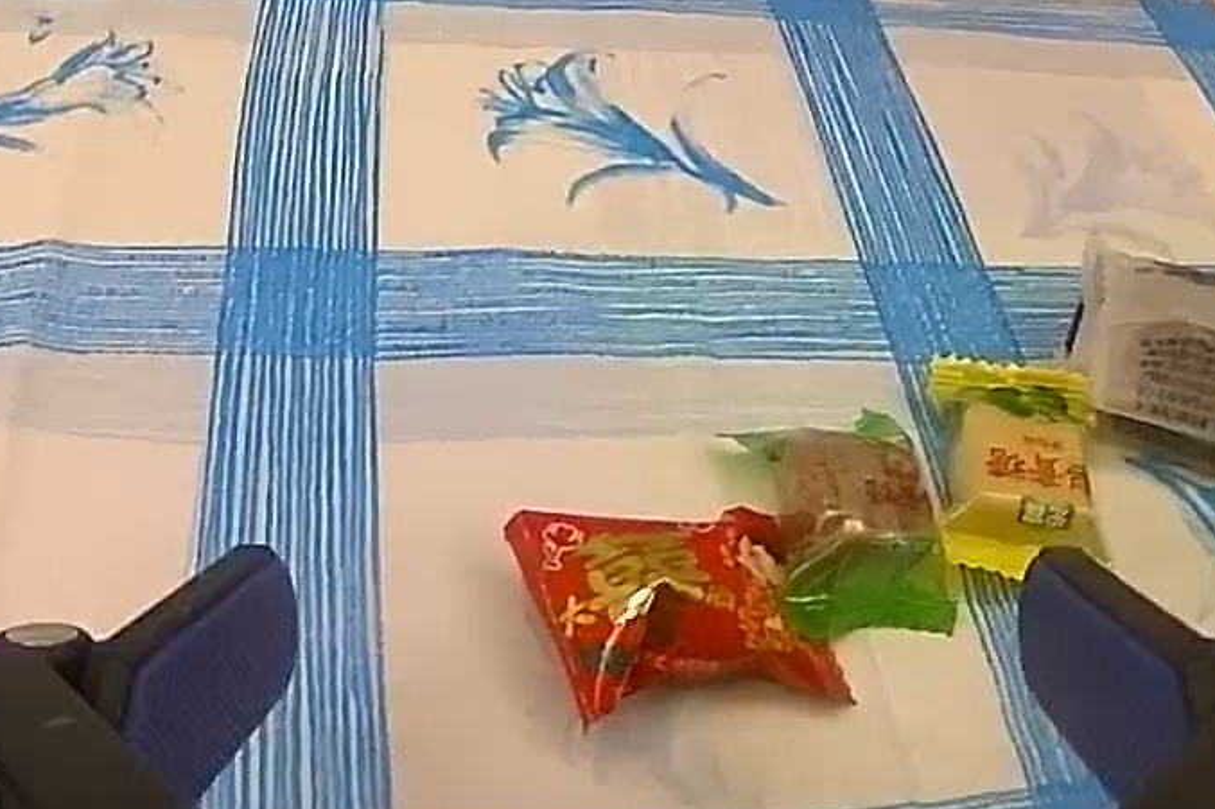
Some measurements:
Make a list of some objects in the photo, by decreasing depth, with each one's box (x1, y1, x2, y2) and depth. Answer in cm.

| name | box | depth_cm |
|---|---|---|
| yellow candy packet | [928, 357, 1104, 579] | 21.1 |
| clear plastic snack packet | [729, 411, 957, 640] | 19.5 |
| red candy packet | [504, 508, 852, 726] | 18.0 |

